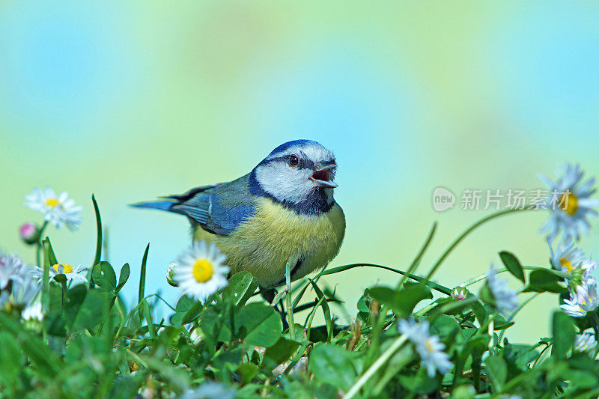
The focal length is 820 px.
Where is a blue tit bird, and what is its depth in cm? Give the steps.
Pixel: (269, 213)
Opposite edges: (135, 206), (338, 206)
Size in the image = 338 − 135 = 203 px
True size ≈ 8.7 cm
Depth = focal length × true size ÷ size in the image = 820 × 8.7 ÷ 203 = 35.1 cm
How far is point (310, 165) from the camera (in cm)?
35.6
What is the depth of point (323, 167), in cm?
35.2
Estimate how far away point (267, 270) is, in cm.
33.5
